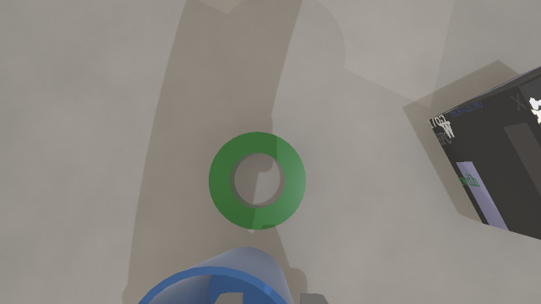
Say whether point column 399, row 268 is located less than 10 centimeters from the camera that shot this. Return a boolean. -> False
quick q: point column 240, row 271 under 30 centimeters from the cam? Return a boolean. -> True
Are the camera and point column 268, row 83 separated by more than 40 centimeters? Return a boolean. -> False
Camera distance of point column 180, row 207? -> 24.3 centimeters
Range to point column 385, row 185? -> 23.5 centimeters
